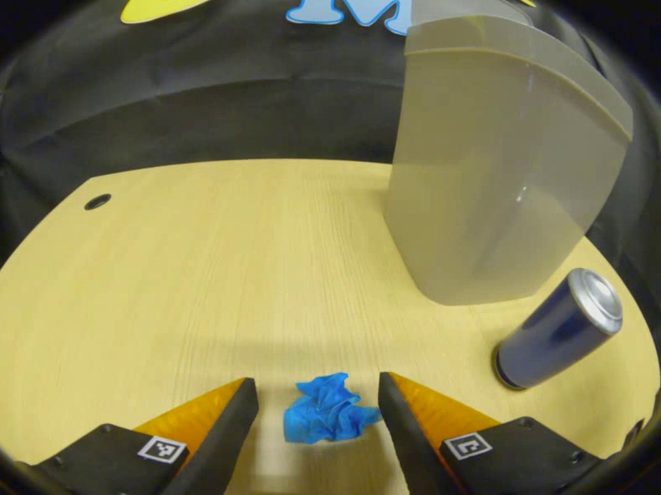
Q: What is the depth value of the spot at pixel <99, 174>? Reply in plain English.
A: From where the picture was taken, the spot at pixel <99, 174> is about 48.2 centimeters away.
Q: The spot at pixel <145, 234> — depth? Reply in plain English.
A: From the look of it, the spot at pixel <145, 234> is 28.6 centimeters from the camera.
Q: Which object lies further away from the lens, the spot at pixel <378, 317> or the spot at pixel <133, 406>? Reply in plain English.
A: Between the spot at pixel <378, 317> and the spot at pixel <133, 406>, the one lying at greater depth is the spot at pixel <378, 317>.
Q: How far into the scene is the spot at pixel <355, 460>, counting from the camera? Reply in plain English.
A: In camera coordinates, the spot at pixel <355, 460> has a depth of 11.8 centimeters.
